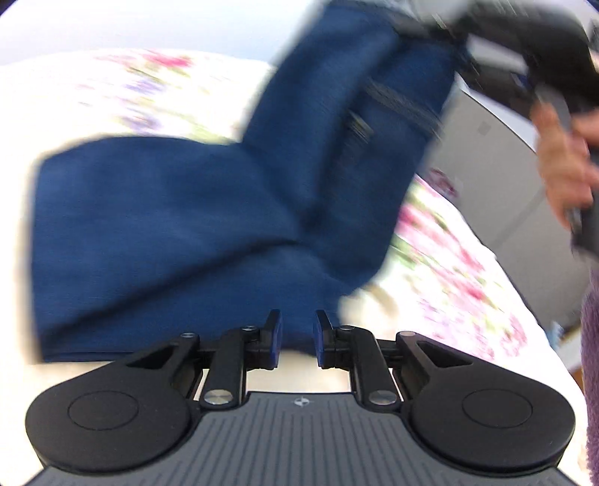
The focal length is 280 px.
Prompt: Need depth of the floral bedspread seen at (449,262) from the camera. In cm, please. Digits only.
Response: 42.1

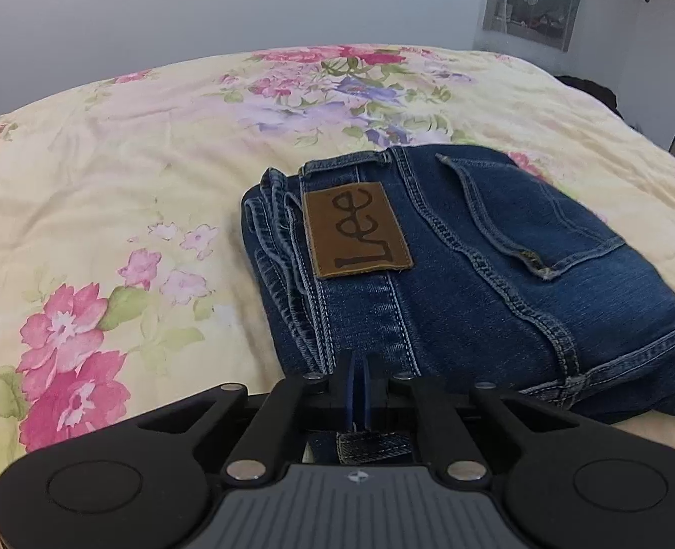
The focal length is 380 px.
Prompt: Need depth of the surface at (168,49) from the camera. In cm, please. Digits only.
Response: 132.0

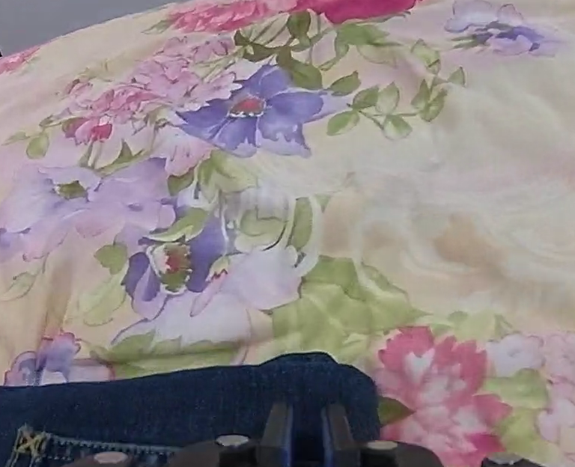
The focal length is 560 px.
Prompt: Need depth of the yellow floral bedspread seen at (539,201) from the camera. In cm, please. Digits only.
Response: 25.0

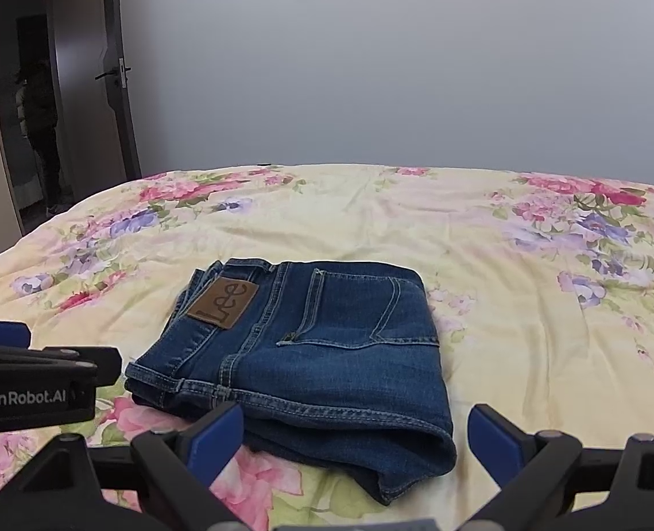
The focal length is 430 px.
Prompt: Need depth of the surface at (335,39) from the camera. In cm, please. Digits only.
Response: 183.7

